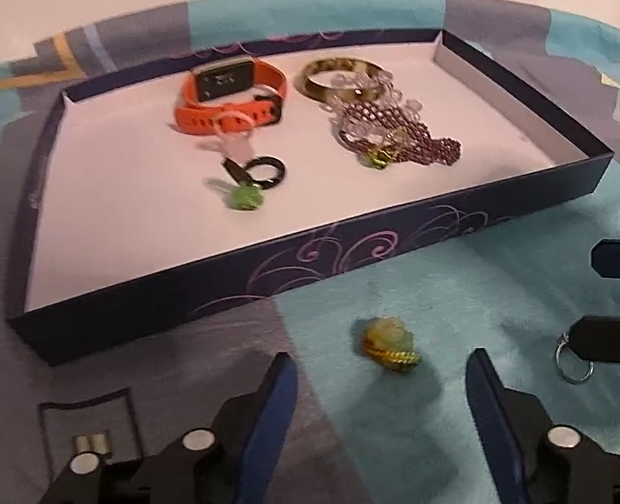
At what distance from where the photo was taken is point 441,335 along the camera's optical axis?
0.144 m

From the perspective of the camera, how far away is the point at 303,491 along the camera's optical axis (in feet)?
0.357

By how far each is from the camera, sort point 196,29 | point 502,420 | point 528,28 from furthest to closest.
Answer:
point 528,28 > point 196,29 > point 502,420

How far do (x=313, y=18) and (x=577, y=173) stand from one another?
267 mm

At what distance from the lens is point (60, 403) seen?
4.84 inches

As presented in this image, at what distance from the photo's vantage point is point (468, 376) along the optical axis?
0.112 meters

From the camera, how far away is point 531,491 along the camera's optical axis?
2.27 inches

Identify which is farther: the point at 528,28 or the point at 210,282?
the point at 528,28

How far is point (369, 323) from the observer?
14.8cm

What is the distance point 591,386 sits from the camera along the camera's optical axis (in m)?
0.125

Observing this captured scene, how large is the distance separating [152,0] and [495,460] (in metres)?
0.384

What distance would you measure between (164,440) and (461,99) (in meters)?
0.272

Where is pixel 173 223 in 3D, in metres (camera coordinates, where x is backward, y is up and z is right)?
(-0.179, 0.013, -0.063)

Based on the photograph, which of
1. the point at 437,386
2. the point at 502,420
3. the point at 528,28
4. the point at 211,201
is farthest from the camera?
the point at 528,28

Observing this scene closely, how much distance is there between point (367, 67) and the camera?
10.90 inches

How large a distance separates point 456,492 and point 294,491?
0.166 ft

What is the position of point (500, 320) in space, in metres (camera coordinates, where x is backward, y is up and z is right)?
(-0.147, -0.027, 0.074)

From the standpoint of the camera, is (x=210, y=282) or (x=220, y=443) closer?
(x=220, y=443)

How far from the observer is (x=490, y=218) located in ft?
0.568

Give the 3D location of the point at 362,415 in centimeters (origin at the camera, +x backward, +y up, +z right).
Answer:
(-12.5, -5.3, 1.6)

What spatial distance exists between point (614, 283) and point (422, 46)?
239mm

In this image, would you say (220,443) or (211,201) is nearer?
(220,443)

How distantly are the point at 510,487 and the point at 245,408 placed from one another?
0.201ft
